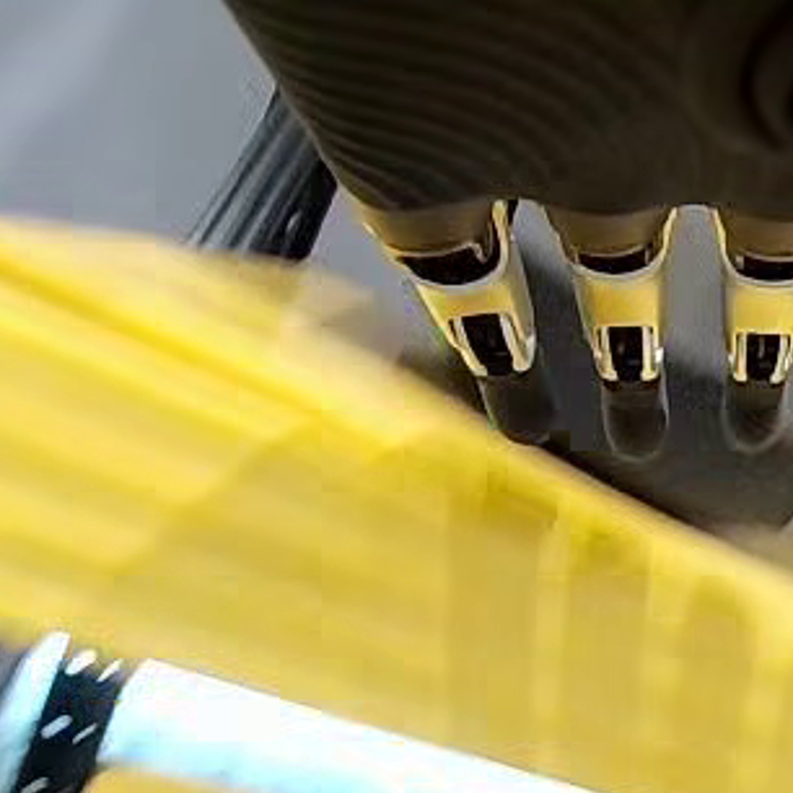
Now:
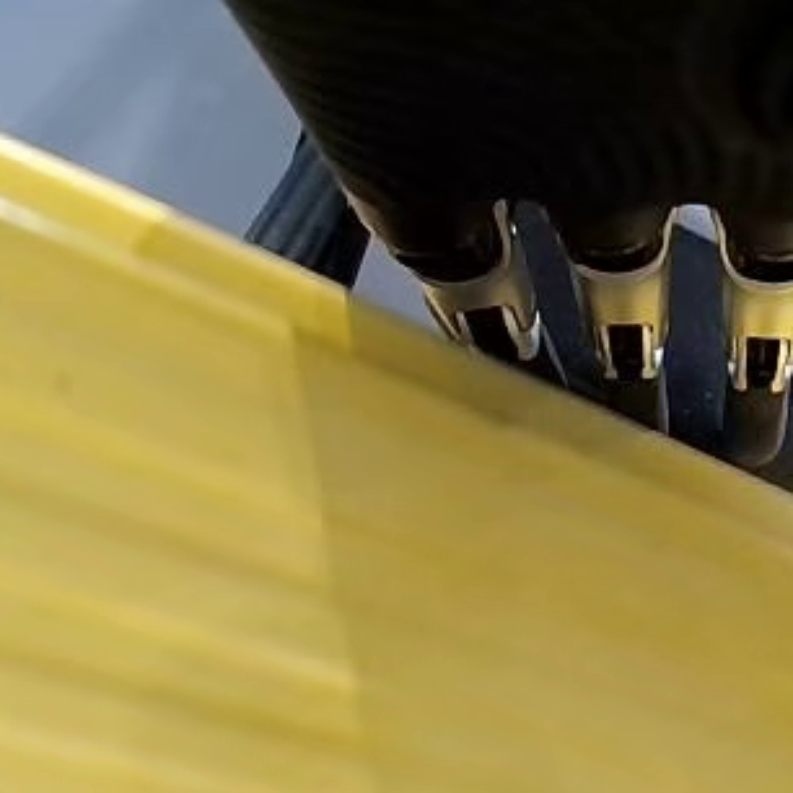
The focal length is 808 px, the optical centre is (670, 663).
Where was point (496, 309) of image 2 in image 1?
on the gripper
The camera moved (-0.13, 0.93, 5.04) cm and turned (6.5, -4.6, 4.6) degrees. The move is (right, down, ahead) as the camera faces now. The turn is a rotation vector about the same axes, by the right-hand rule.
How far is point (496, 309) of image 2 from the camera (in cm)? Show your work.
Same point in image 1: it moves with the camera, so can't triangulate
Depth by eye ≈ 13.0 cm
